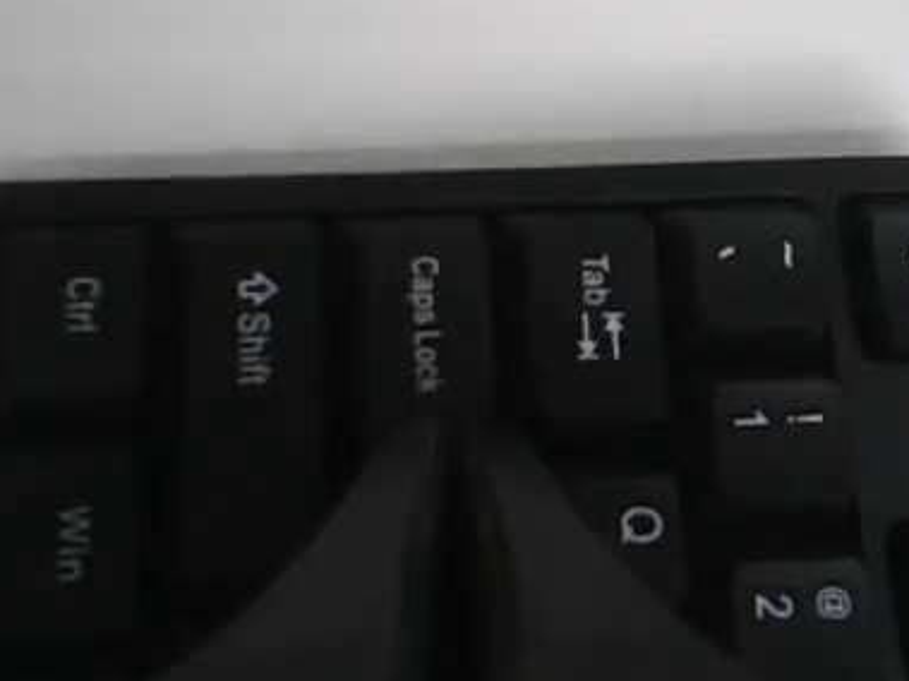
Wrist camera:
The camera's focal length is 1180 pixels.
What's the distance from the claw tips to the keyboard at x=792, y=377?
4.3 centimeters.

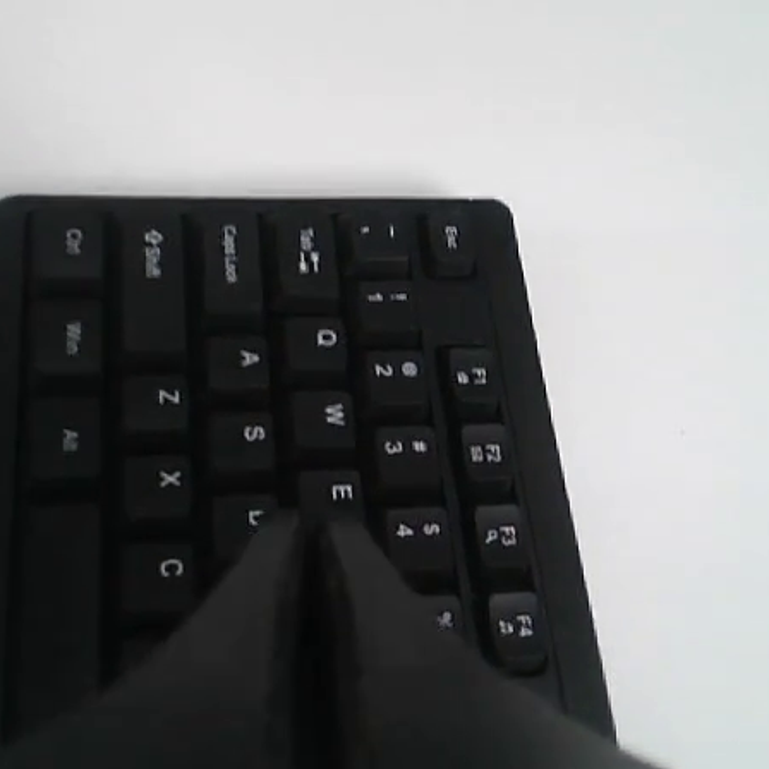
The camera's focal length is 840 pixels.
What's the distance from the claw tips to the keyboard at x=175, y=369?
8.9 centimeters.

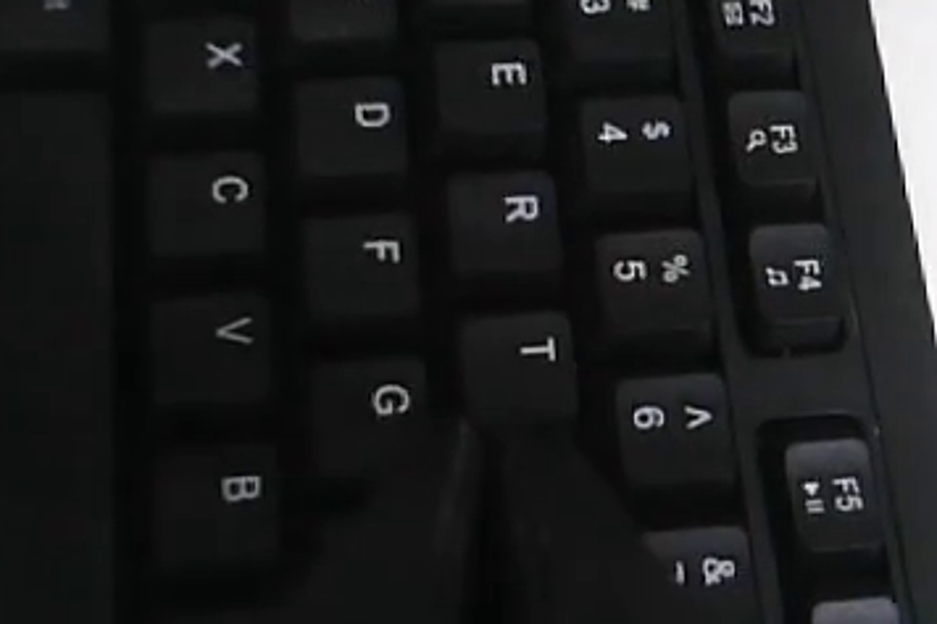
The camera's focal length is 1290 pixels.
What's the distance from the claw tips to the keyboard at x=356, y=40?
8.0 centimeters.

